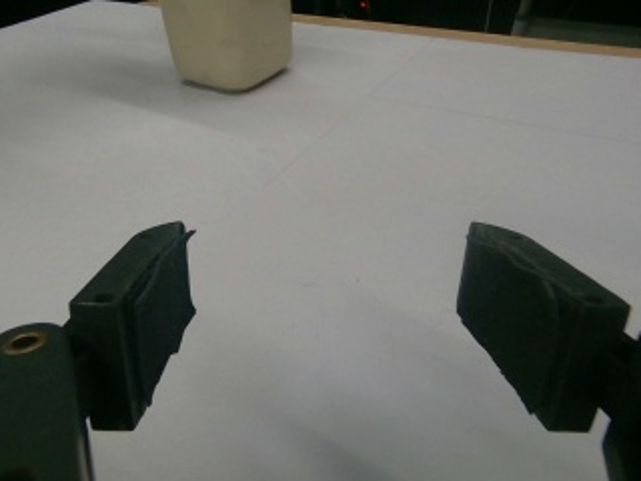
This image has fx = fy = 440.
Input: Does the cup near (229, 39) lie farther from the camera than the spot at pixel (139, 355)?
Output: Yes
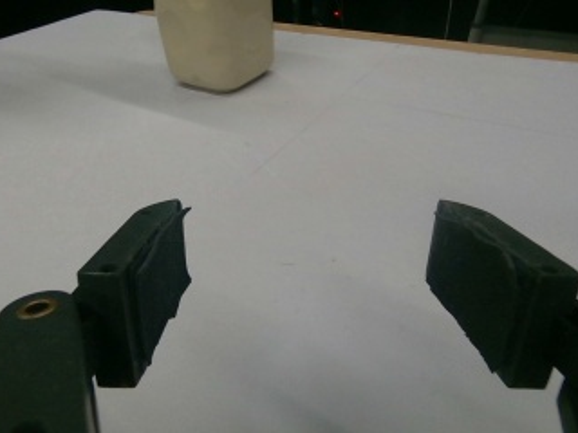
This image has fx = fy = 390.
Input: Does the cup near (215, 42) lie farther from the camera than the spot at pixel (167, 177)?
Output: Yes
